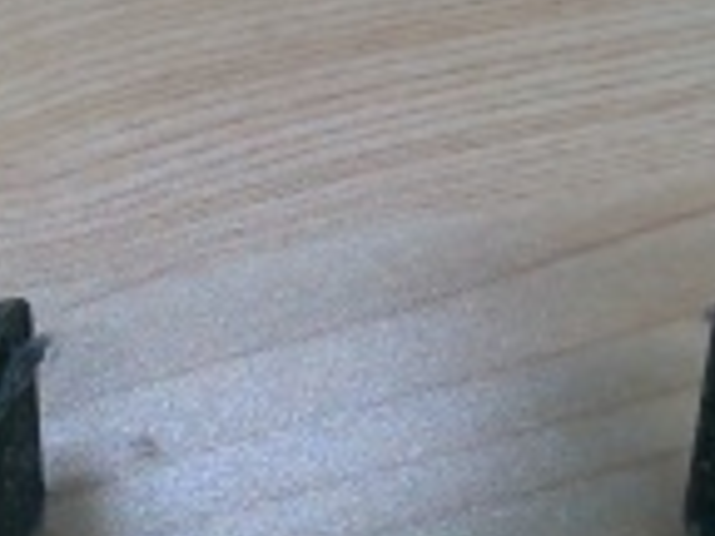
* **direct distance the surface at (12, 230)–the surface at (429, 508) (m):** 0.056
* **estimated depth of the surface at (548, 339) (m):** 0.118
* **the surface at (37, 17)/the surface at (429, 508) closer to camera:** surface at (429, 508)
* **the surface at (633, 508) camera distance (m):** 0.108
